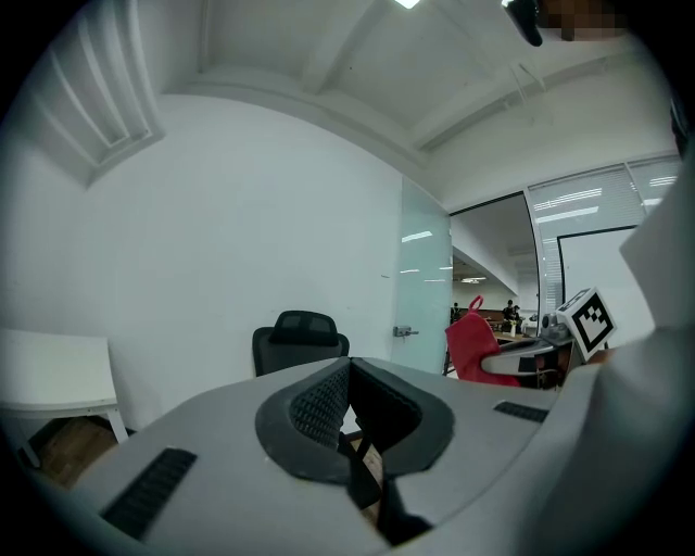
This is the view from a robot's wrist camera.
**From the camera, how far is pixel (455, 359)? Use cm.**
Roughly 20.4 centimeters from the viewpoint.

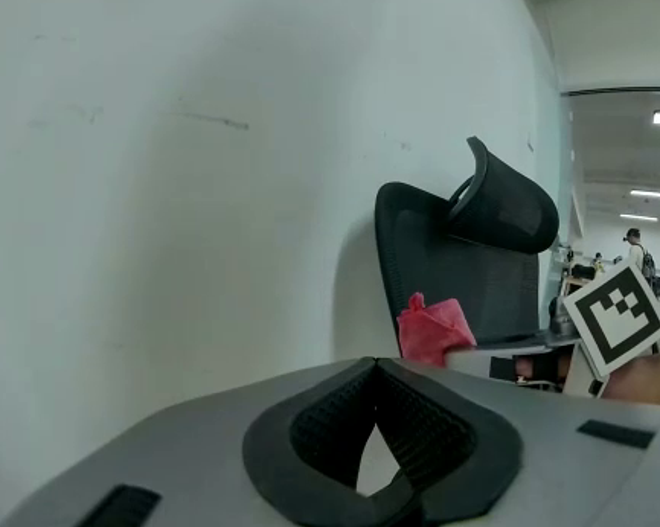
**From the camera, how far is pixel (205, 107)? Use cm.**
Roughly 21.5 centimeters from the viewpoint.

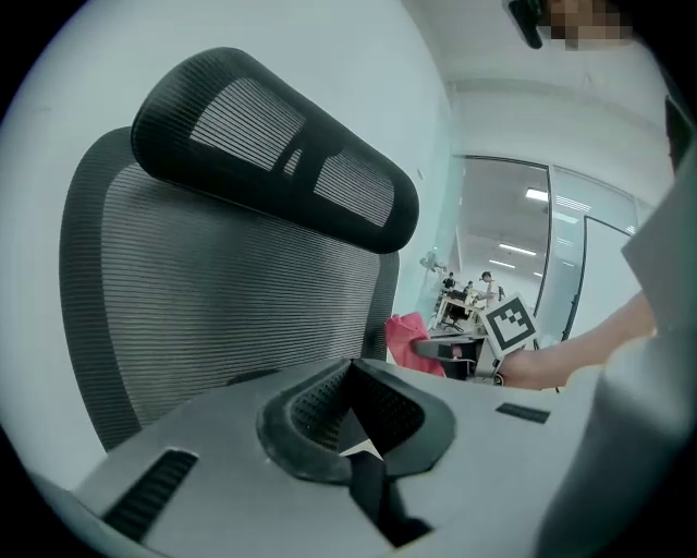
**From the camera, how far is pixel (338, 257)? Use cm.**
Roughly 25.6 centimeters from the viewpoint.

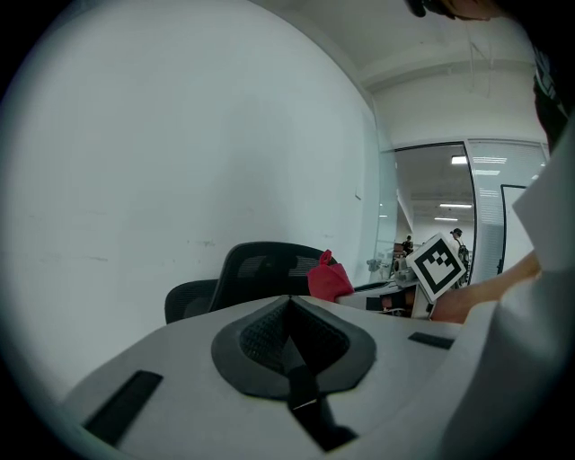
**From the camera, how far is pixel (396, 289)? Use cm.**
Roughly 14.7 centimeters from the viewpoint.

